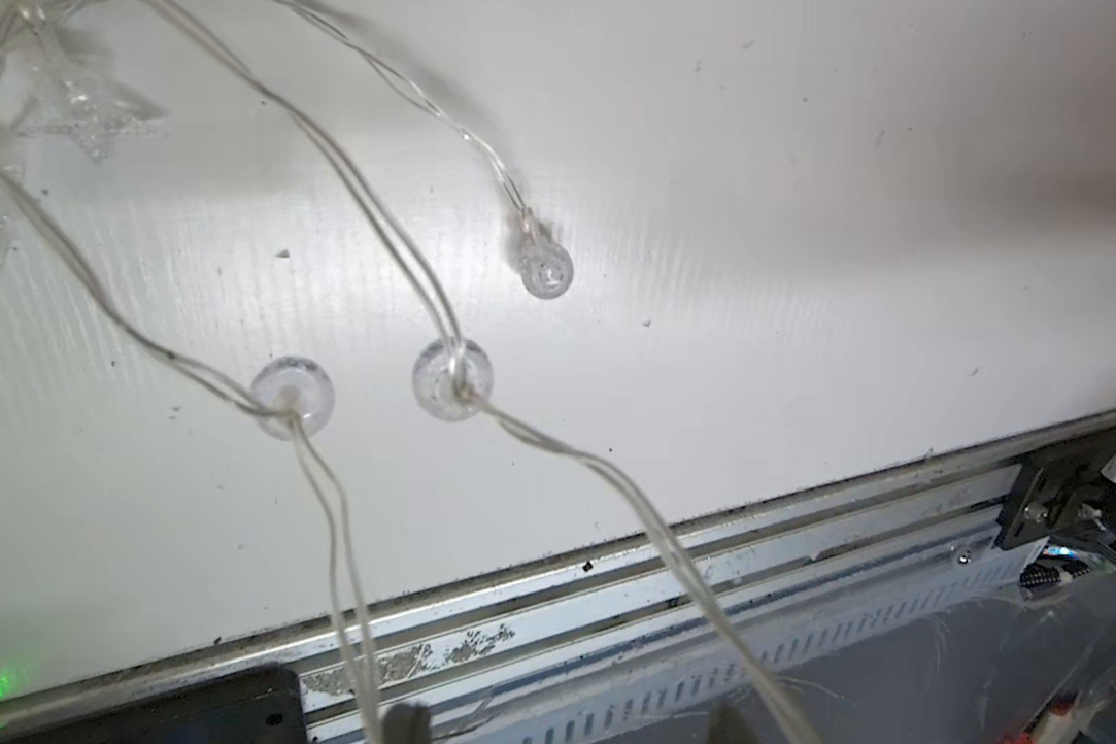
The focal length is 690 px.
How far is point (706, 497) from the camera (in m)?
0.311
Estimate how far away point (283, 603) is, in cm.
24.6
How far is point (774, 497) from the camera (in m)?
0.336
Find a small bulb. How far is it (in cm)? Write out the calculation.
Location: (436, 390)
Edges: (411, 380), (493, 380)
Apparent size = 493 - 411 = 82 px
Real size ≈ 2.7 cm
Distance = focal length * real size / apparent size = 690 * 2.7 / 82 = 22.7 cm
